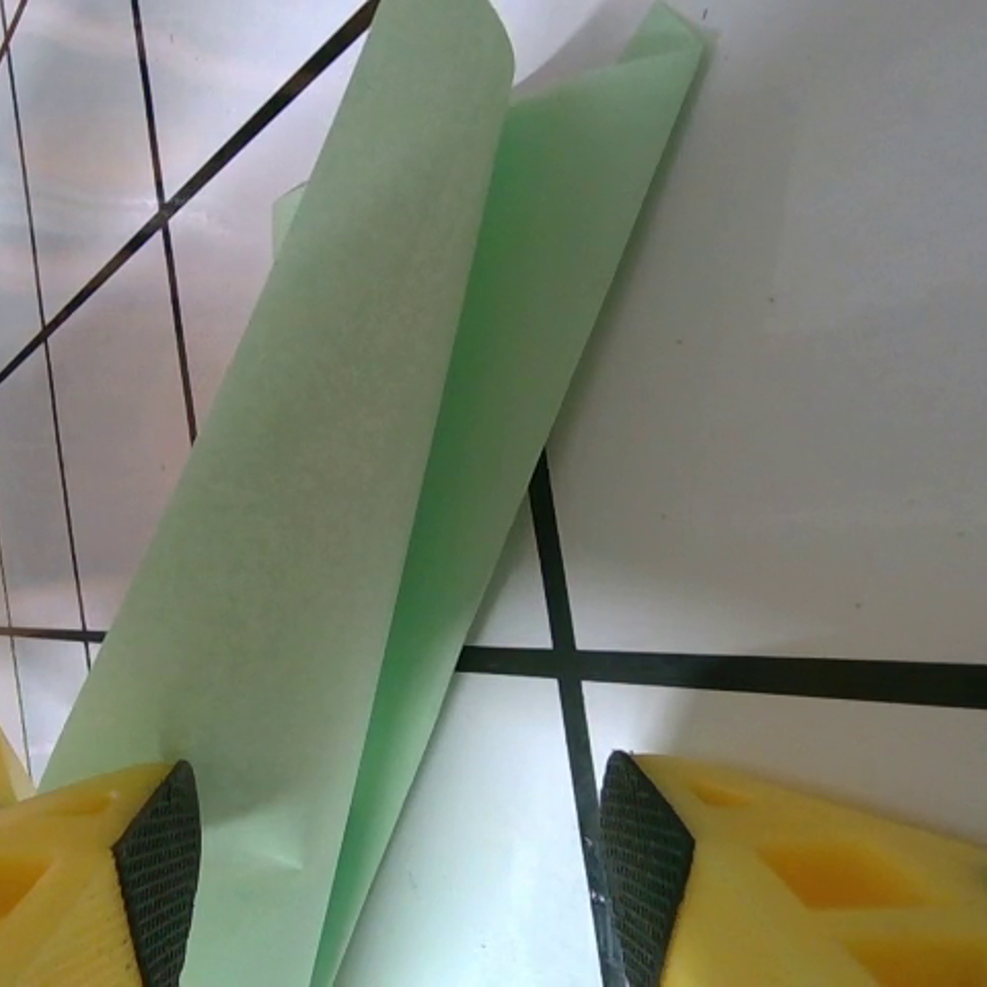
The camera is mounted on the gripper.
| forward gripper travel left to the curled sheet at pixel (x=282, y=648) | 11mm. |
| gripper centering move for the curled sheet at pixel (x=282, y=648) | 14mm left, 14mm up. |
